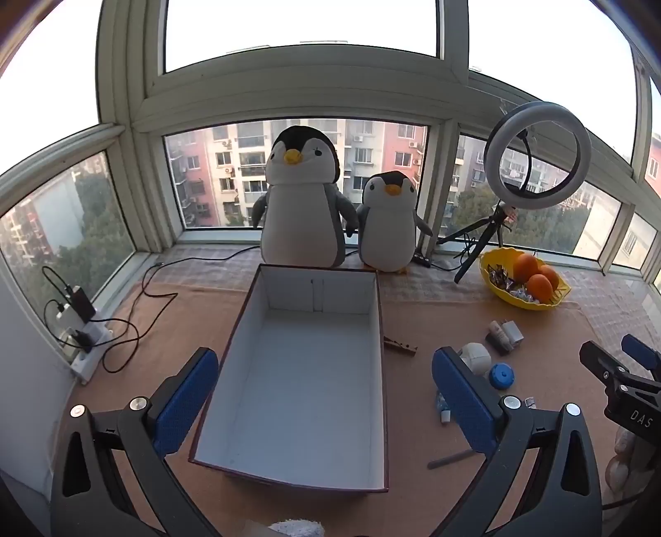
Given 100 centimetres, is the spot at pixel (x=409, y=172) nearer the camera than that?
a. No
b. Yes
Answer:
b
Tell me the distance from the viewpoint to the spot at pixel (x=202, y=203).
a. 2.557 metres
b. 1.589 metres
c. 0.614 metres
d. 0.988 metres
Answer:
c
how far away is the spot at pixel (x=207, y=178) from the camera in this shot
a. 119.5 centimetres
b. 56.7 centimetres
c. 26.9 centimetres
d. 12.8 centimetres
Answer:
b
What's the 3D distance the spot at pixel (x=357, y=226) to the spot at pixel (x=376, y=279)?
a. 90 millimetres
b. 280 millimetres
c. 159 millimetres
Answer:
c
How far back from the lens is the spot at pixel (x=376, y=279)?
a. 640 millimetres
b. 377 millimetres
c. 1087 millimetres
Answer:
b
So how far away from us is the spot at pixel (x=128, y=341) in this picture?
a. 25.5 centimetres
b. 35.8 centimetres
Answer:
b
